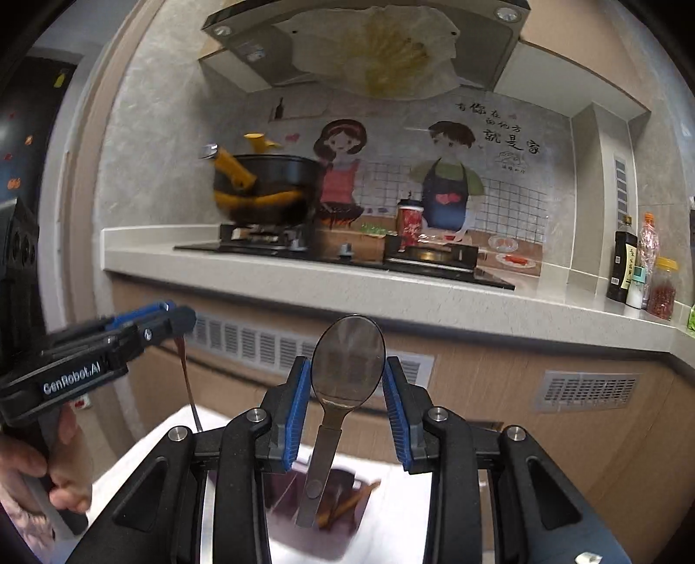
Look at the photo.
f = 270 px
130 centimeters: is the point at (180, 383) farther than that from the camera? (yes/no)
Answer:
No
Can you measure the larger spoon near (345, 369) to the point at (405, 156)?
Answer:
Around 89.2 centimeters
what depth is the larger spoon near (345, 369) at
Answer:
Around 12.2 centimeters
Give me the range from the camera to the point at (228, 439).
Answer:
Around 6.5 centimeters
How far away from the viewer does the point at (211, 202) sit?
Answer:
Around 89.3 centimeters
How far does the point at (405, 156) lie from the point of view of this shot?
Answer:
Around 82.3 centimeters
